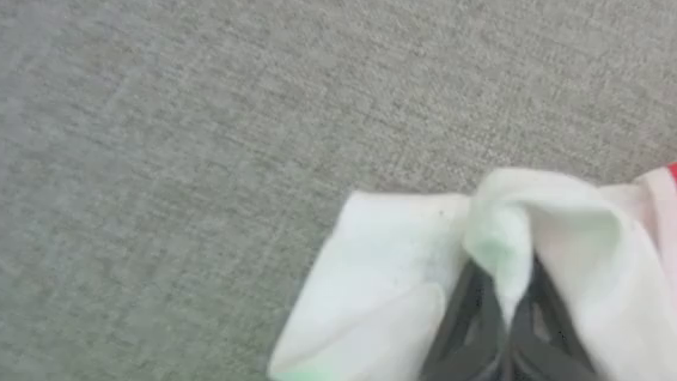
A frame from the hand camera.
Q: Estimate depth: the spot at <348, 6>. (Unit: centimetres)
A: 12.4
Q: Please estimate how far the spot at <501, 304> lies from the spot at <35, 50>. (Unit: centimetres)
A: 9.4
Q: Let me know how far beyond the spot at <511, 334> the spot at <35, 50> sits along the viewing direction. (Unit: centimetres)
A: 4.1
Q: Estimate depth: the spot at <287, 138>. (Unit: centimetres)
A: 11.2
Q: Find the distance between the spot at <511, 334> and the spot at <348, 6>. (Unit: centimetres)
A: 7.7
